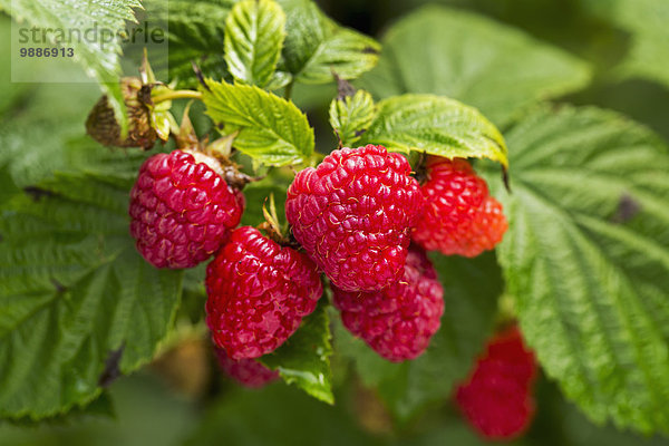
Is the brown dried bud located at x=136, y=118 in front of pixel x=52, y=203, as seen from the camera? Yes
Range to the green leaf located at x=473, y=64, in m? About 0.21 m
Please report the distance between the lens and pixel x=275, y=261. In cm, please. About 13 cm
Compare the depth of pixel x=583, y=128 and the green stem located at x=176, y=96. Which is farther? Pixel x=583, y=128
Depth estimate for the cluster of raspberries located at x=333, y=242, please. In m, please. About 0.13 m
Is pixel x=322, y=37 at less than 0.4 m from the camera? Yes
